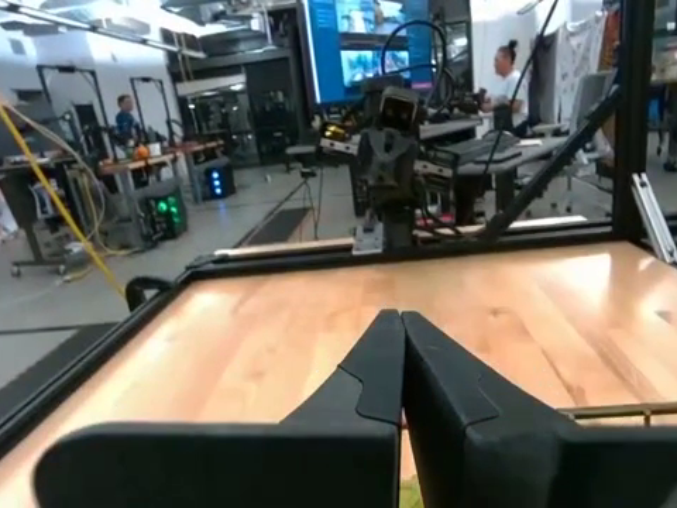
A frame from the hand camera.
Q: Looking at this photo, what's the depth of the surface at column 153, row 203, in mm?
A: 4812
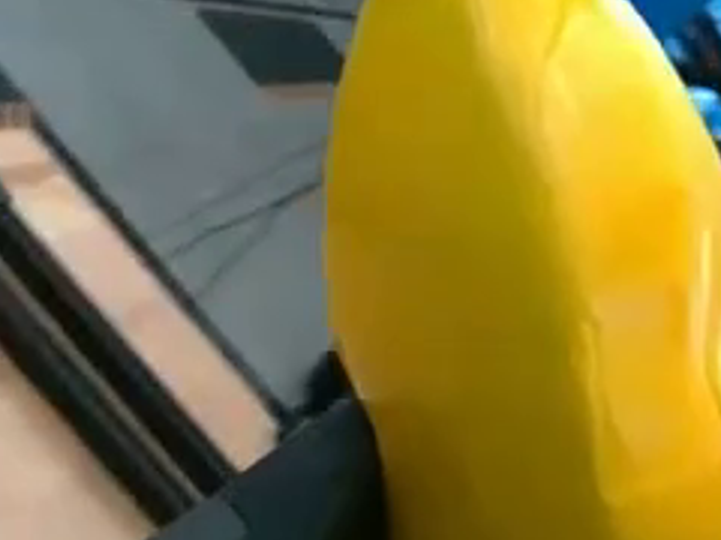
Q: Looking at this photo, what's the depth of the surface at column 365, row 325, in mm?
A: 84
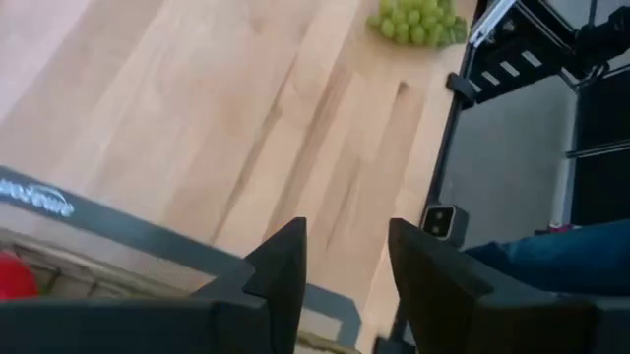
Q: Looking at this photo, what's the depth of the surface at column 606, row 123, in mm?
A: 1933
